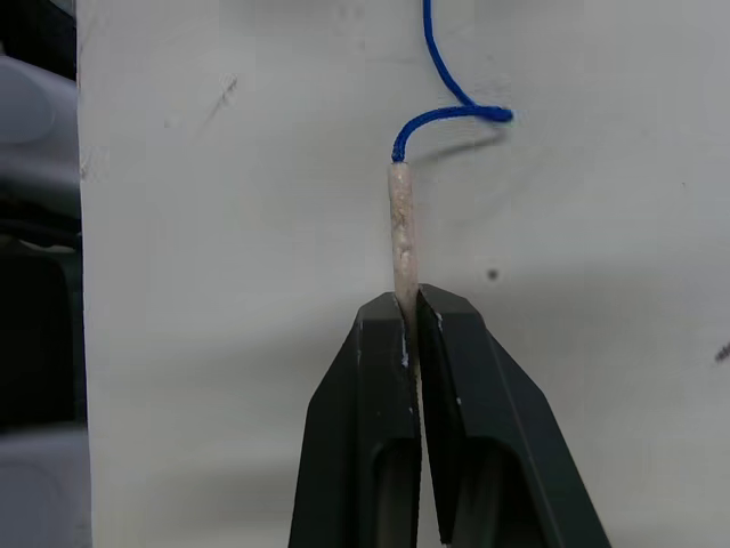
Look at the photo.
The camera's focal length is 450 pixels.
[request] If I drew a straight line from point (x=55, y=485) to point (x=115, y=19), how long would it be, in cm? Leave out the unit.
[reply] 22.2
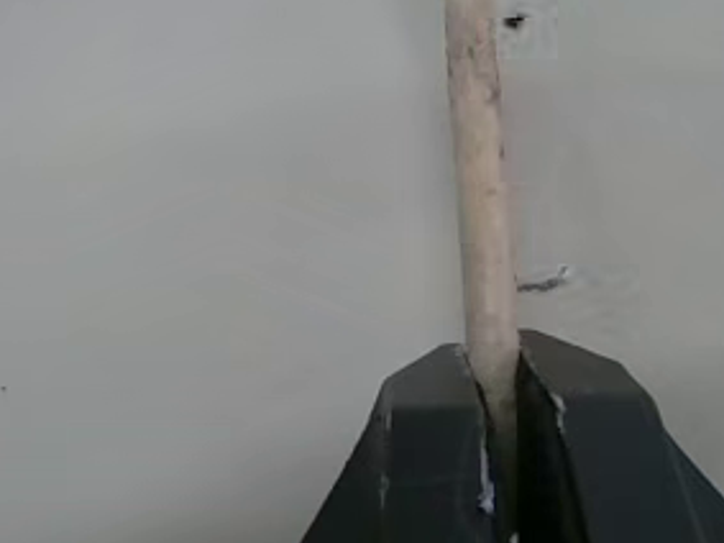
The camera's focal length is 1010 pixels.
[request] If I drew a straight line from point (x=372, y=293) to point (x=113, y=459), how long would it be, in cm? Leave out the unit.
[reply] 3.4
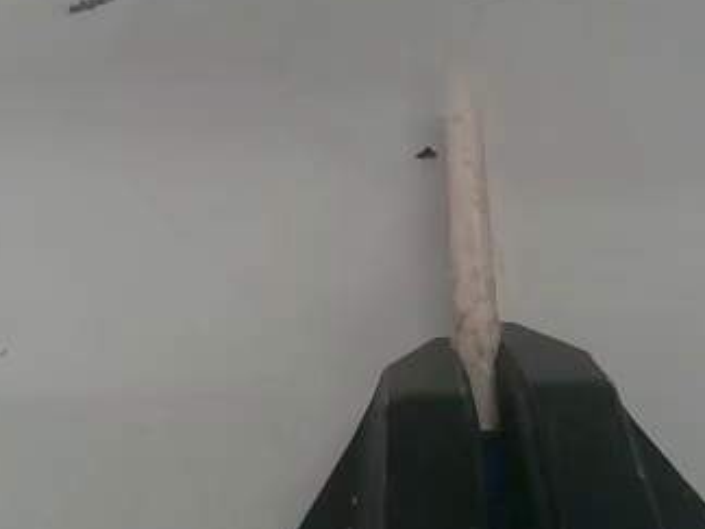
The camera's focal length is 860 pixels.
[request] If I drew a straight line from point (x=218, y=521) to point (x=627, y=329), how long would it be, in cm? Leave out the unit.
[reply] 5.3
